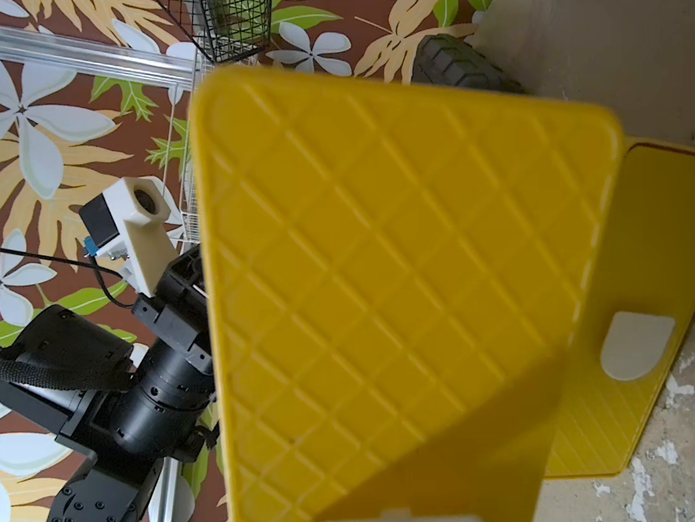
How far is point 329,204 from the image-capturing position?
0.233ft

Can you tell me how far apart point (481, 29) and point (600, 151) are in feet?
2.01

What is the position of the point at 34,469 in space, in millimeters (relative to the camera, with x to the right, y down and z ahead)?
(-477, 300, 691)

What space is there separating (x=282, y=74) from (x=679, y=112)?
28.3 cm

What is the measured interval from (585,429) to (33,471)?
31.33 inches

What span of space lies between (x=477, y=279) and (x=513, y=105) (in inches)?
1.05

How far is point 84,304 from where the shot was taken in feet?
2.46

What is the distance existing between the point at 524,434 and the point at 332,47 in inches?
30.11

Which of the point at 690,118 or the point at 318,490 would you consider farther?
the point at 690,118

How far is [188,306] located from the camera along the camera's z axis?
292 mm

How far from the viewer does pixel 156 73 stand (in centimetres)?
83.5

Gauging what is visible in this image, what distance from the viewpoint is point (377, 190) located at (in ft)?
0.23

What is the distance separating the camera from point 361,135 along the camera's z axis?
0.07m

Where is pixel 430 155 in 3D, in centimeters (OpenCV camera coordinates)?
(1.3, -1.5, 6.9)

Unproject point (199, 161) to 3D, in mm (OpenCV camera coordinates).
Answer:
(-22, -14, 71)

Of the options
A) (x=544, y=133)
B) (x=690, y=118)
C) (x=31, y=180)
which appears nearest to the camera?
(x=544, y=133)

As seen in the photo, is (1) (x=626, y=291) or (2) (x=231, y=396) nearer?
(2) (x=231, y=396)

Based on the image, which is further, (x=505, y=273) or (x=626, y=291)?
(x=626, y=291)

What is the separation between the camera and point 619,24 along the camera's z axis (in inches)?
12.38

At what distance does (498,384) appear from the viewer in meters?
0.08

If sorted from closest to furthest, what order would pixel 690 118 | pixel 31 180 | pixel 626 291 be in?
1. pixel 626 291
2. pixel 690 118
3. pixel 31 180

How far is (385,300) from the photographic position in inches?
2.93

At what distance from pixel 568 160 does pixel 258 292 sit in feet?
0.18
